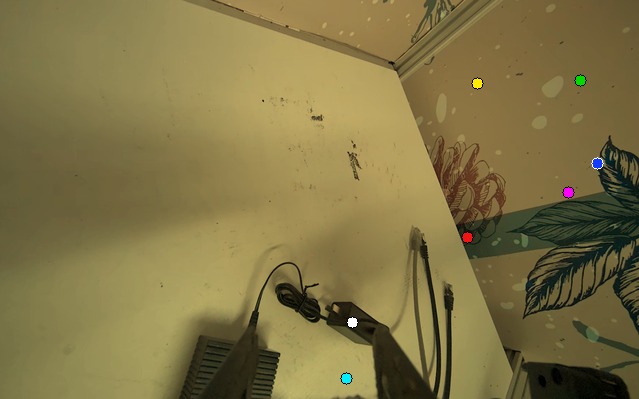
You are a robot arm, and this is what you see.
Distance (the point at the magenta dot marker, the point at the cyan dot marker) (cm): 54
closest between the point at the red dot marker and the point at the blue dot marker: point at the blue dot marker
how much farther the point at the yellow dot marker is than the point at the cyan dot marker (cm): 28
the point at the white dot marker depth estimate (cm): 26
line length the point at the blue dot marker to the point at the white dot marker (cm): 53
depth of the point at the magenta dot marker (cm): 48
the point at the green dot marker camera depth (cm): 44
